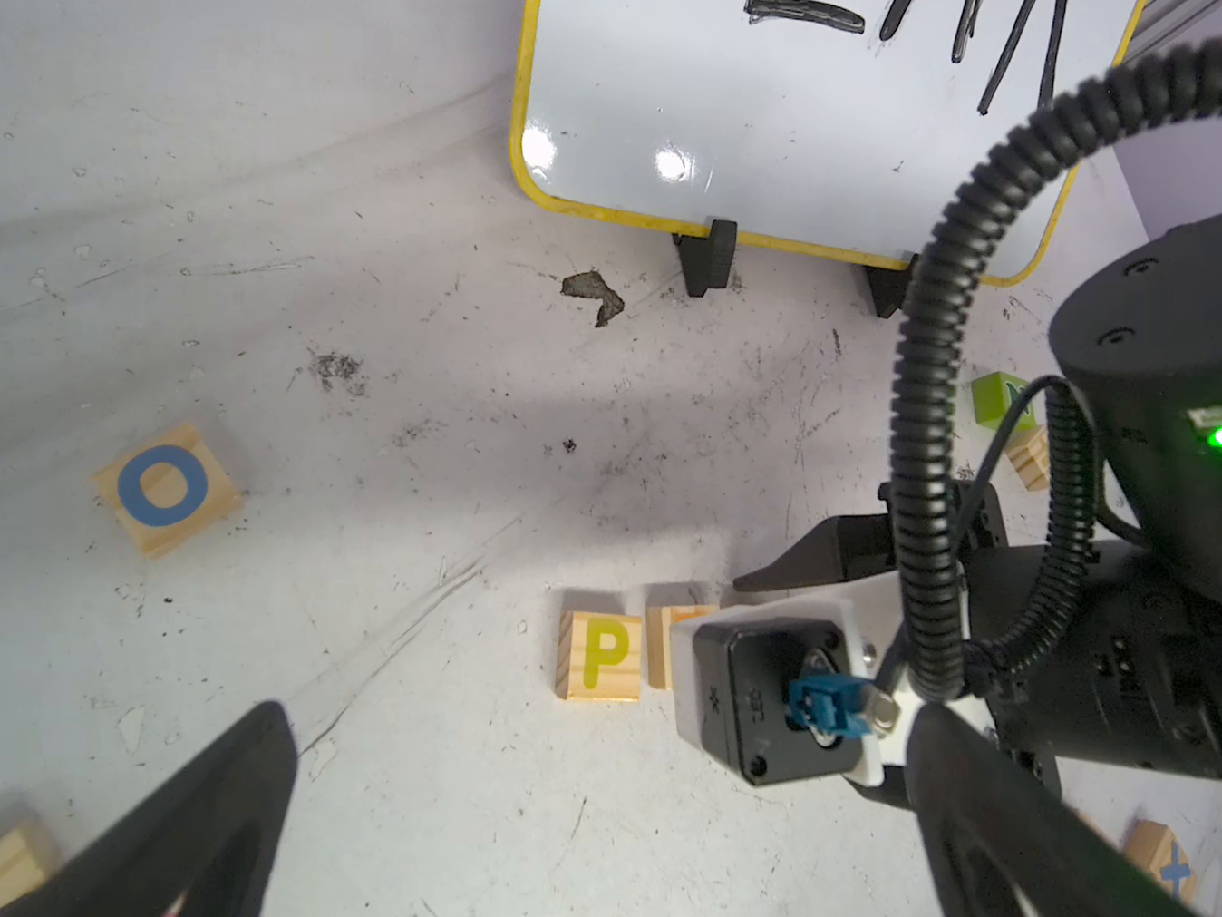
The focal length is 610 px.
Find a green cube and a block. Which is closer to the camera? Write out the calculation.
Green cube: at (988, 397), depth ≈ 38.8 cm
Block: at (166, 488), depth ≈ 19.5 cm
Comparison: 19.5 < 38.8
Closer: block
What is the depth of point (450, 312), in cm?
26.6
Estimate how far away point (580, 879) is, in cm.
22.3
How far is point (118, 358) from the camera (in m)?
0.212
